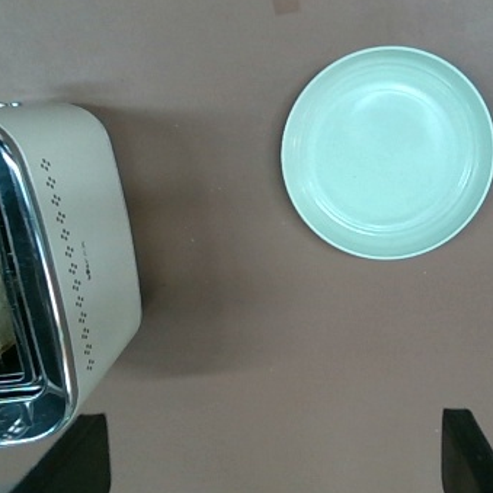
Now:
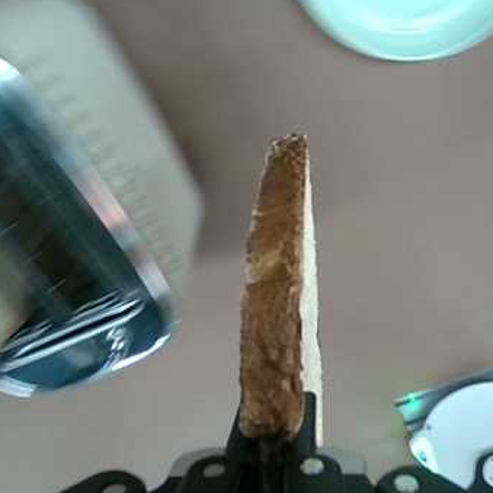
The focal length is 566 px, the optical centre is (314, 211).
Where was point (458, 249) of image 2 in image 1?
[359, 437]
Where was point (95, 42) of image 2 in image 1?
[101, 161]
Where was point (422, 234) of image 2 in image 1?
[329, 412]
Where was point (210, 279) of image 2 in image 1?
[122, 394]
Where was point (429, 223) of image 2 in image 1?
[338, 403]
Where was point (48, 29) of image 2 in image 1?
[67, 142]
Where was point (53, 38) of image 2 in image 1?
[67, 149]
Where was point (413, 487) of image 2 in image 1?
on the gripper
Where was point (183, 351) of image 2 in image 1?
hidden
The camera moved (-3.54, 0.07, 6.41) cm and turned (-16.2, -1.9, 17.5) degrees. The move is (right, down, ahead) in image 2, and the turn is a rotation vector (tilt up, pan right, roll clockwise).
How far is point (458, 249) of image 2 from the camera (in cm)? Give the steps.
Same point in image 1: (359, 437)
Lens distortion: small
Without the rotation = (359, 437) rotated by (16.2, 1.9, -17.5) degrees = (413, 244)
Disparity in x = 413 - 458 = -45 px
Pixels from centre = 413 - 314 = 99 px
Depth = (focal length × move right - pixels from centre × move ahead) / disparity = (566 × (-3.54) - 99 × 6.41) / (-45) = (-2003.64 - 634.59) / (-45) = -2638.23 / (-45) = 58.6 cm
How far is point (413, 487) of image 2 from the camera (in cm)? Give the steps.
Same point in image 1: it moves with the camera, so can't triangulate
Depth by eye ≈ 10.7 cm
